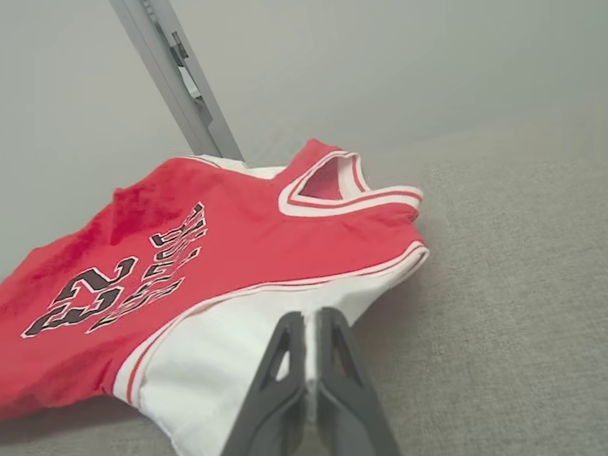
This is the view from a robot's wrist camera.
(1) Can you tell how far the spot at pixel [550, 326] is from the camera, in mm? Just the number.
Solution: 176
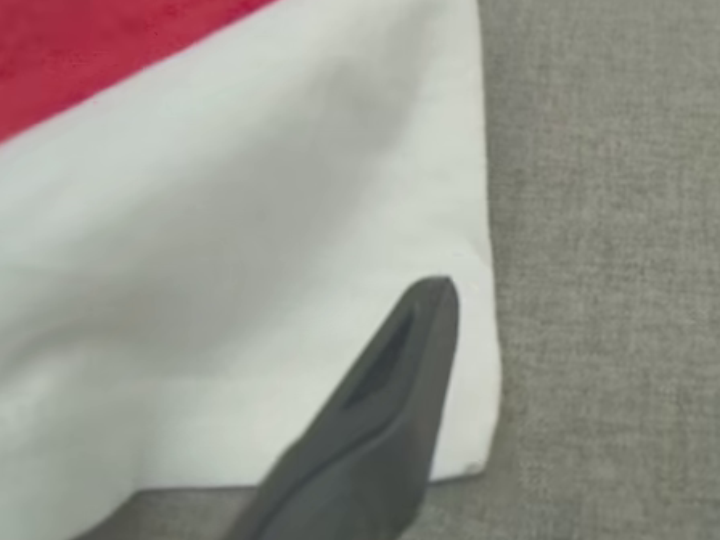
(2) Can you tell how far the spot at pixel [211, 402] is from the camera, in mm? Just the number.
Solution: 137
